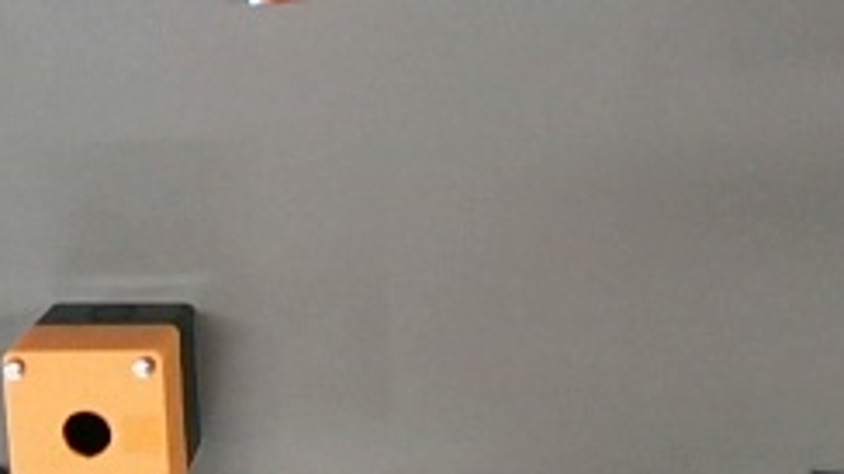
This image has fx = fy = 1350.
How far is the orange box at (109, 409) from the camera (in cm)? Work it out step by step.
Physical size ≈ 8.2 cm
Endpoints: (8, 409), (195, 409)
Apparent size = 195 − 8 = 187 px
Depth = focal length × physical size ÷ apparent size = 1350 × 8.2 ÷ 187 = 59.2 cm
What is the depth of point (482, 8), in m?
0.626
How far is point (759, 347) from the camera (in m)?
0.650
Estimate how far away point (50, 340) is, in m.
0.601
